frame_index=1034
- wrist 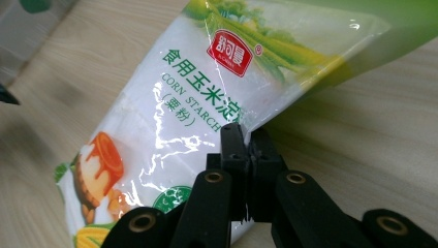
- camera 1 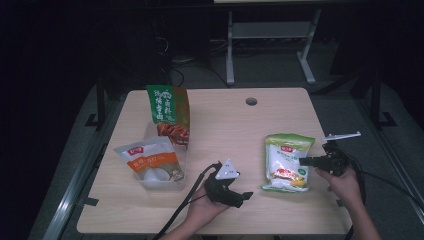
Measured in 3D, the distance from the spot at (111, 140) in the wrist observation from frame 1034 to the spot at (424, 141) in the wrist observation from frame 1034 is 0.158 m.
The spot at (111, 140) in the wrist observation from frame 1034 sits 0.114 m from the camera.
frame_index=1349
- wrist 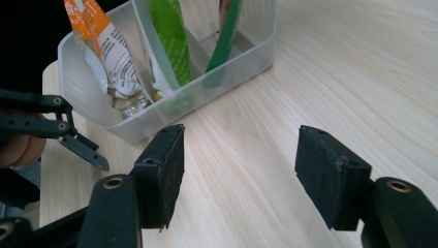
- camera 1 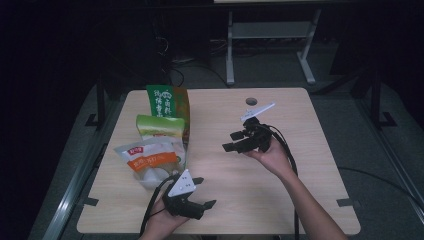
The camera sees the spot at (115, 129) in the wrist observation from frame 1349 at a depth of 0.234 m.
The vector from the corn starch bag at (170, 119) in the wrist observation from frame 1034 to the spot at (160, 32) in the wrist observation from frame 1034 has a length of 0.154 m.
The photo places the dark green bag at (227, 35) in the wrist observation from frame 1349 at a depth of 0.214 m.
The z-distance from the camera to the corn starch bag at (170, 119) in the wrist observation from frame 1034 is 0.111 m.
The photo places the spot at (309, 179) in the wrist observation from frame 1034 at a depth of 0.068 m.
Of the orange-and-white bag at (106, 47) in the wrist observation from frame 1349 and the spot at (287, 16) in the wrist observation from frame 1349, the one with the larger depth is the spot at (287, 16) in the wrist observation from frame 1349.
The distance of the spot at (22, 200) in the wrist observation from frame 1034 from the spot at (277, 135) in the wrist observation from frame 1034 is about 0.246 m.
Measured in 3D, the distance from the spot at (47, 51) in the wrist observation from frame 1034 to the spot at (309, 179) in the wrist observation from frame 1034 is 0.392 m.
